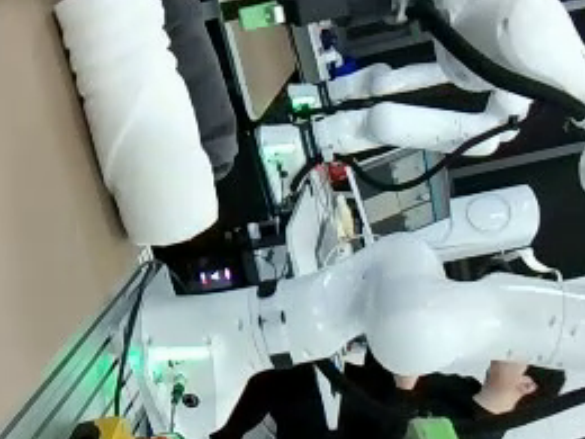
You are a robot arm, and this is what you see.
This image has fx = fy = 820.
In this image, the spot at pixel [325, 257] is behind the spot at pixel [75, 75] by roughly 81.3 inches.
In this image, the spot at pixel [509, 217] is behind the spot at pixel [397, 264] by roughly 135.0 inches.
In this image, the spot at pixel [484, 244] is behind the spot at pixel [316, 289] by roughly 131.3 inches.
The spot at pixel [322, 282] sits 39.8 inches from the camera.
